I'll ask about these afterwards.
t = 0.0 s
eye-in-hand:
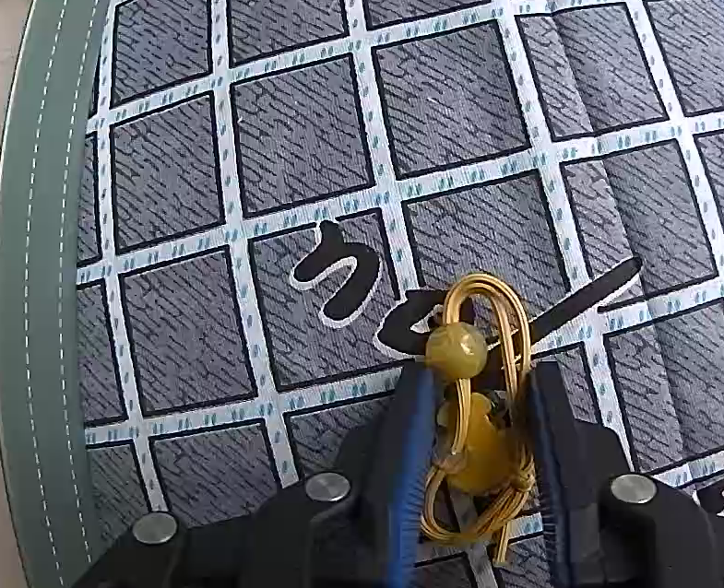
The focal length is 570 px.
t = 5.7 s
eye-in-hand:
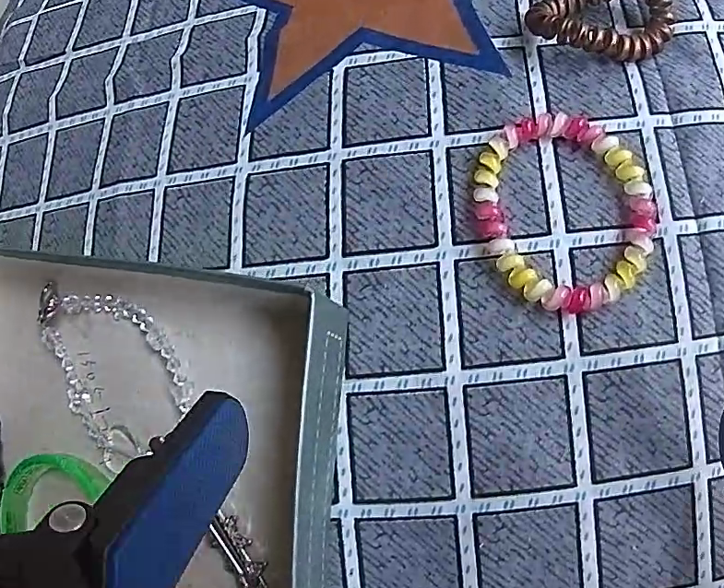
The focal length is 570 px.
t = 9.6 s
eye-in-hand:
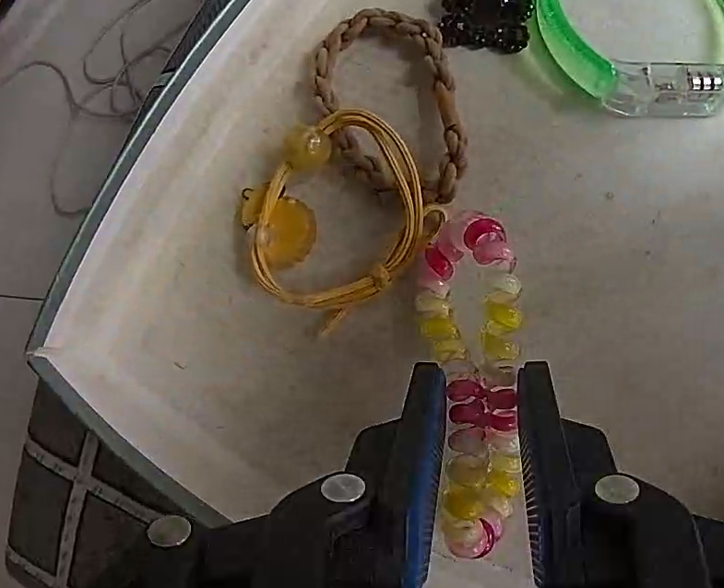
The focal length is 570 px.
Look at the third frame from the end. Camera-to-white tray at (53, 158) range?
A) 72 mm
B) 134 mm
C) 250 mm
B) 134 mm
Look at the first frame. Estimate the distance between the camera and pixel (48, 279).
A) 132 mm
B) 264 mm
A) 132 mm
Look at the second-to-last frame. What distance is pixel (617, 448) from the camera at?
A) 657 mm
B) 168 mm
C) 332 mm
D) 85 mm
B) 168 mm
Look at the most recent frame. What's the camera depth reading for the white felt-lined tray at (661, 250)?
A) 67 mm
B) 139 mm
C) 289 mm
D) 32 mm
B) 139 mm
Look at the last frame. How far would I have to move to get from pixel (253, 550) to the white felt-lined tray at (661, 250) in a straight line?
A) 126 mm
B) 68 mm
A) 126 mm
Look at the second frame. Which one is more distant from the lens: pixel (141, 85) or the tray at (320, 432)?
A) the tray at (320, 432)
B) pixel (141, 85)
B) pixel (141, 85)
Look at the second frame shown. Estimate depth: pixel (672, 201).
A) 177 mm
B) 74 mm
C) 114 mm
A) 177 mm
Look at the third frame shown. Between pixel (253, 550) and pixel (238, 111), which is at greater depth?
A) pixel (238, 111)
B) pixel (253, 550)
A) pixel (238, 111)
